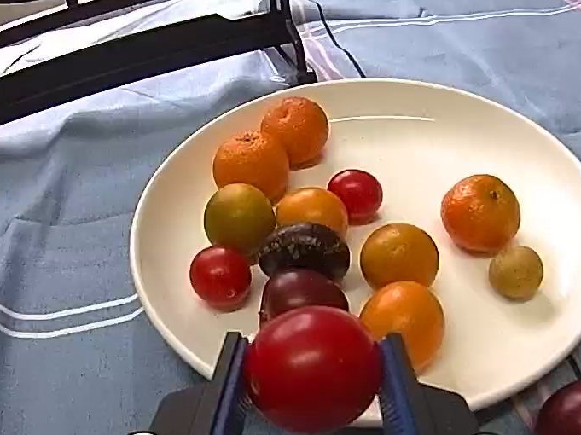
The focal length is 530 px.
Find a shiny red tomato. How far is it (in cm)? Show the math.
Location: (359, 192)
Edges: (342, 170), (374, 215)
Apparent size = √((374 − 342)² + (215 − 170)²) = 55 px
Real size ≈ 3.1 cm
Depth = focal length × real size / apparent size = 530 × 3.1 / 55 = 29.9 cm
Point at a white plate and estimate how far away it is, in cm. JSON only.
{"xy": [421, 137], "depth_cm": 34.8}
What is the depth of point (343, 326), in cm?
10.9
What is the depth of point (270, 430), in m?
0.214
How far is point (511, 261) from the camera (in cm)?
23.7
